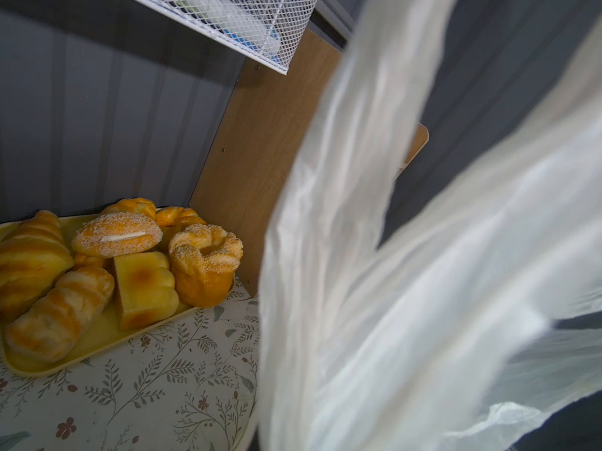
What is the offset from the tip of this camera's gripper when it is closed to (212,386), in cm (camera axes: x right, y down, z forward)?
(-12.2, 16.5, 26.1)

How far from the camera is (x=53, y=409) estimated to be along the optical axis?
0.839 ft

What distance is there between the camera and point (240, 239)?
0.498 metres

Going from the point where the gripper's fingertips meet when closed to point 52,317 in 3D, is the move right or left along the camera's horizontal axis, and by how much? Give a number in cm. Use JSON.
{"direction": "left", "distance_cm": 27.2}

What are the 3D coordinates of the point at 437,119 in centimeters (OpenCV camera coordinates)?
(31.4, -22.9, 60.4)

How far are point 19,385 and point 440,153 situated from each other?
78.5 cm

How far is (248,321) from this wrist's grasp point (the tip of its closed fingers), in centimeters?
39.3

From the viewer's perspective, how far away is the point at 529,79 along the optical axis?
1.680ft

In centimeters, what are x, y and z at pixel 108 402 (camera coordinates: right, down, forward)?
(-22.7, 19.4, 28.4)

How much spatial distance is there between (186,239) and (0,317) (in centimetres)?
21.8

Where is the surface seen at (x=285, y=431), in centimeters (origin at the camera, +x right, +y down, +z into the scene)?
(-0.4, 5.0, 6.5)

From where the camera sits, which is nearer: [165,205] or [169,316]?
[169,316]

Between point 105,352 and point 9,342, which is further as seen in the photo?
point 105,352

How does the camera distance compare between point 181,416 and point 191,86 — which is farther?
point 191,86

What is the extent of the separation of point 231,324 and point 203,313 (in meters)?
0.051

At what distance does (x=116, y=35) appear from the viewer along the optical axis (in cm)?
29.5

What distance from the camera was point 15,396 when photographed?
0.247m

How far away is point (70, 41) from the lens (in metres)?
0.271

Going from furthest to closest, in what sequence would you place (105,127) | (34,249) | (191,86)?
(191,86), (105,127), (34,249)

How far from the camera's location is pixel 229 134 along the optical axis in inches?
18.78

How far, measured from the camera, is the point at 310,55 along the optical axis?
0.368 metres

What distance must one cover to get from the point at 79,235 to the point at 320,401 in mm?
391

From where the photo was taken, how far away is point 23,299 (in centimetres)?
27.8

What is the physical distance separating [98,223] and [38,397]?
0.193 meters

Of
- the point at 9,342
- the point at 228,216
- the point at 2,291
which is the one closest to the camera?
the point at 9,342

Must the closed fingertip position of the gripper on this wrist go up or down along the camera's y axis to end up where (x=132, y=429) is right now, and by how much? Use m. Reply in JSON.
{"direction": "down", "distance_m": 0.168}

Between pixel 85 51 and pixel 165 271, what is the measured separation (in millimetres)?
277
